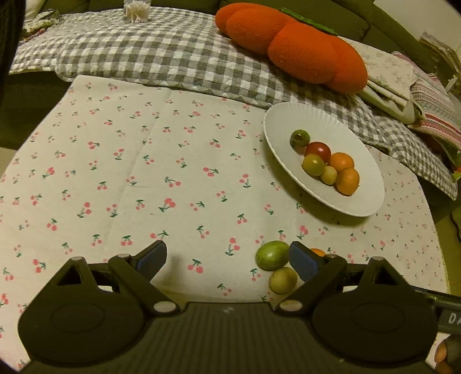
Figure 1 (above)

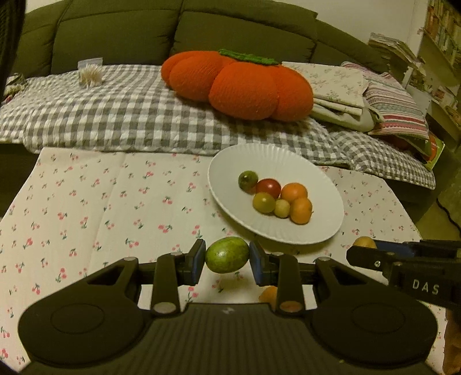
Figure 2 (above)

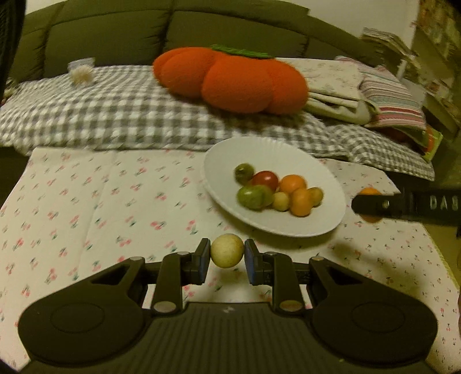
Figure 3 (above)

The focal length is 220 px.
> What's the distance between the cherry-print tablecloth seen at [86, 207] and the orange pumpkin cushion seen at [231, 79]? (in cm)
It's about 29.9 cm.
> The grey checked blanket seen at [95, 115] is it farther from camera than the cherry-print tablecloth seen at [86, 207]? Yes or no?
Yes
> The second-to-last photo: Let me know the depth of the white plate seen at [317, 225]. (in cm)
The camera is 27.4 cm from the white plate seen at [317, 225].
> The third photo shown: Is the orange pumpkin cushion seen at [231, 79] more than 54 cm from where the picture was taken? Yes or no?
No
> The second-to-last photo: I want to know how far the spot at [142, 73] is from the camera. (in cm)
Estimated at 57.3 cm.
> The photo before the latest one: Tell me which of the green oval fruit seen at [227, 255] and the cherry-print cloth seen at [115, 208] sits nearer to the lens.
The green oval fruit, by the look of it.
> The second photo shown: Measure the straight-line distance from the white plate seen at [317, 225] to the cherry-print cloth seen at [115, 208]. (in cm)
Around 27.6 cm.
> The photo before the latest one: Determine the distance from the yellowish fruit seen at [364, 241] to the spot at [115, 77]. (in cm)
Looks like 69.7 cm.
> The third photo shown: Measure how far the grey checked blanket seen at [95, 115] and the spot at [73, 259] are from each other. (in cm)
roughly 26.0 cm
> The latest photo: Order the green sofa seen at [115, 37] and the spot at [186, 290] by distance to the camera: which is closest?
That would be the spot at [186, 290].
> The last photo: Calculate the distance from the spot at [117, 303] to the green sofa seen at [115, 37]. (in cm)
Just about 92.1 cm.
